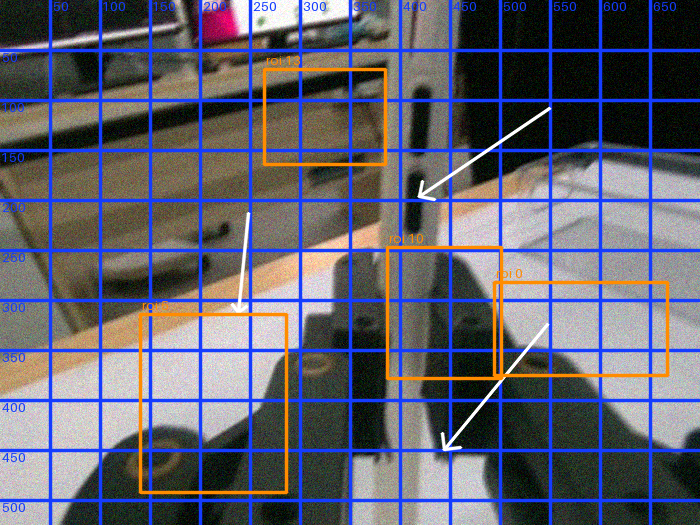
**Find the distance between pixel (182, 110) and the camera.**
100.1 centimeters

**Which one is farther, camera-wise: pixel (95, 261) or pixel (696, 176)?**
Pixel (95, 261)

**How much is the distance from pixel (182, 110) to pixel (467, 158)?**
109.9 centimeters

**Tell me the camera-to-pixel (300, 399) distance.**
6.4 centimeters

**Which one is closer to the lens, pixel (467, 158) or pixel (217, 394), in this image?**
Pixel (217, 394)

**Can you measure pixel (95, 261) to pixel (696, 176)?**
138.9 centimeters

